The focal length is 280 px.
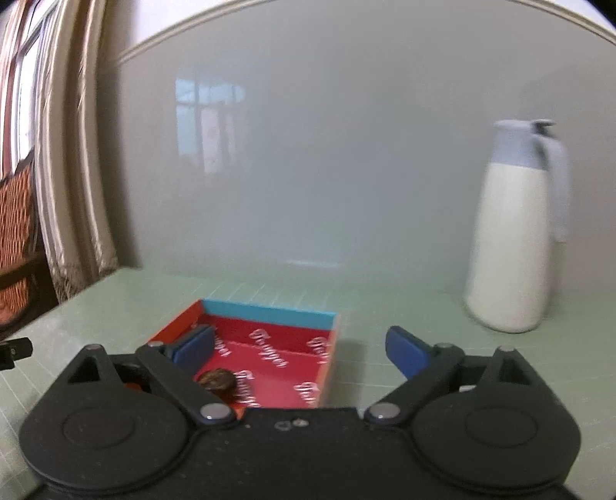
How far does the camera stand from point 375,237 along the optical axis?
448 mm

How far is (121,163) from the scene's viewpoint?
56.8 cm

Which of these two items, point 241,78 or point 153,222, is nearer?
point 241,78

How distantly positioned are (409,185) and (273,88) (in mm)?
273

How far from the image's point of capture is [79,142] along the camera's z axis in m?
0.49

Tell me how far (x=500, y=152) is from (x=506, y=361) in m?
0.30

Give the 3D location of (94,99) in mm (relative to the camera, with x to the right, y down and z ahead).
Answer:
(-495, -392, 468)

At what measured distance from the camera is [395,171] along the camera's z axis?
1.325 feet

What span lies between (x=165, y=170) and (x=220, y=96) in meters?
0.20

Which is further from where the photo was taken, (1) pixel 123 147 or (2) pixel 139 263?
(2) pixel 139 263

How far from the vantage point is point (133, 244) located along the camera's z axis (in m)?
0.64

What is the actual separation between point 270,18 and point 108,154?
1.668 ft

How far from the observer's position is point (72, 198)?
0.53 meters

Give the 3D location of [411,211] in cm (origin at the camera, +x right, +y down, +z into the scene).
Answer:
(17.2, -7.9, 41.5)

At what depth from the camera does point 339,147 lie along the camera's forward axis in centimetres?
41.8

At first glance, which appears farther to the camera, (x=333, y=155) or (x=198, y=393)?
(x=333, y=155)

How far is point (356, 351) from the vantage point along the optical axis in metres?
0.31
